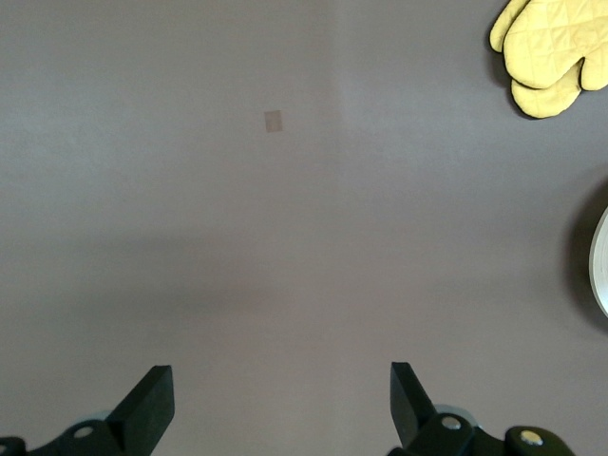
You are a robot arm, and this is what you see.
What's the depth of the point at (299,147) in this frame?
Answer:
54.6cm
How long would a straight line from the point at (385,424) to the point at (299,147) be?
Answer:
47.6cm
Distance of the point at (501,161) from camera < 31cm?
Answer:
no
